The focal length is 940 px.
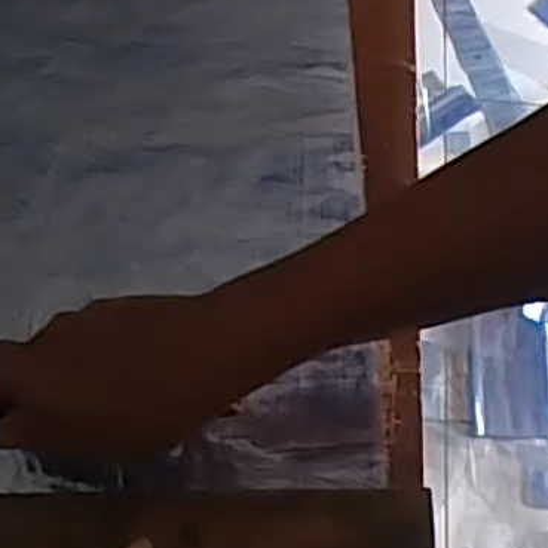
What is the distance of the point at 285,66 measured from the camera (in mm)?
644

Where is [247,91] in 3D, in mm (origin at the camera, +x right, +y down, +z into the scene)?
(-18, -125, 633)

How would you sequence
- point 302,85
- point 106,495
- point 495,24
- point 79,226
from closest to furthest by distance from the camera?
1. point 106,495
2. point 79,226
3. point 302,85
4. point 495,24

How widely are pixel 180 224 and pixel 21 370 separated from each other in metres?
0.164

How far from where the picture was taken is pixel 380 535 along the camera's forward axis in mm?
532

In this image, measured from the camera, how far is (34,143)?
60.5 cm

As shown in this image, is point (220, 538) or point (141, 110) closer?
point (220, 538)

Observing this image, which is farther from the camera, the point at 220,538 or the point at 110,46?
the point at 110,46

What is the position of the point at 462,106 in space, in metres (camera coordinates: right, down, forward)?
(0.354, -0.315, 1.730)

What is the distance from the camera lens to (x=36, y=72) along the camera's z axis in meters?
0.624

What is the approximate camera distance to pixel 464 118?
172.8cm

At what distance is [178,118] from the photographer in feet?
2.028

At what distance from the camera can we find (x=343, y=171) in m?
0.621

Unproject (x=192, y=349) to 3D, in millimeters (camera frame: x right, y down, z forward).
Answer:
(-37, 34, 428)

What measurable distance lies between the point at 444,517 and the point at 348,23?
0.938m

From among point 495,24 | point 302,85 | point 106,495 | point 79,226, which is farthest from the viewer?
point 495,24

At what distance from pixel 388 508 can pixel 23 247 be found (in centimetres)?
26.6

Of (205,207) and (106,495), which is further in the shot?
(205,207)

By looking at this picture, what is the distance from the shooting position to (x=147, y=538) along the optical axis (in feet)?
1.678

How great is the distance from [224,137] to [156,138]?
0.147 feet

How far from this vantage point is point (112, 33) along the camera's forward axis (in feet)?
2.086

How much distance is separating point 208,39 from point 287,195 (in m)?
0.127

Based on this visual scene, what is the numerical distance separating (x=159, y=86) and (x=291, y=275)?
24.8 centimetres
